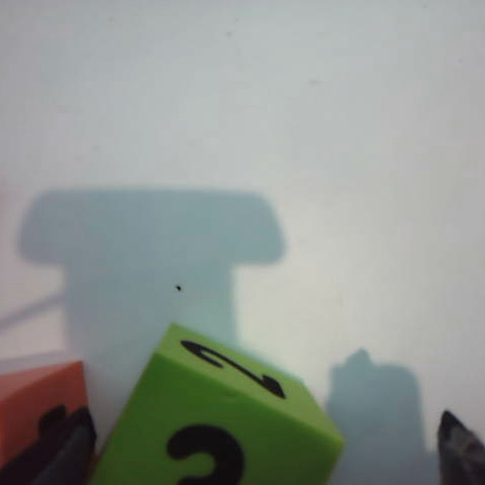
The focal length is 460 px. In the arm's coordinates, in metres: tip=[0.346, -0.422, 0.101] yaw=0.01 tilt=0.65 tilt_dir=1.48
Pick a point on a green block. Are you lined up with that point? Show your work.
Green block: at (219, 424)
Going straight down, the gripper lands at: (264, 420)
Gap right in the image ≈ -0.010 m
Gap up in the image ≈ -0.001 m
Image right, in the arm's axes = (cos(yaw), sin(yaw)) = (cos(0.01), sin(0.01)) = (1.000, 0.010)
Image up, in the arm's axes = (-sin(yaw), cos(yaw)) = (-0.010, 1.000)
Move = gap right * image right + gap up * image up = -0.010 * (1.000, 0.010) + (-0.001) * (-0.010, 1.000) = (-0.010, -0.001) m
Target = tip + move = (0.346, -0.422) + (-0.010, -0.001) = (0.336, -0.423) m
Length of the move = sqrt((-0.010)^2 + (-0.001)^2) = 0.010 m
Lined up (within 0.02 m)? 0.010 < 0.02, so yes
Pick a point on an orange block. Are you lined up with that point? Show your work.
Orange block: at (27, 404)
Going straight down, the gripper lands at: (264, 420)
Gap right in the image ≈ -0.057 m
Gap up in the image ≈ 0.000 m
Image right, in the arm's axes = (cos(yaw), sin(yaw)) = (cos(0.01), sin(0.01)) = (1.000, 0.010)
Image up, in the arm's axes = (-sin(yaw), cos(yaw)) = (-0.010, 1.000)
Move = gap right * image right + gap up * image up = -0.057 * (1.000, 0.010) + 0.000 * (-0.010, 1.000) = (-0.057, -0.001) m
Target = tip + move = (0.346, -0.422) + (-0.057, -0.001) = (0.289, -0.423) m
Length of the move = sqrt((-0.057)^2 + (-0.001)^2) = 0.057 m
Lined up (within 0.02 m)? 0.057 >= 0.02, so no
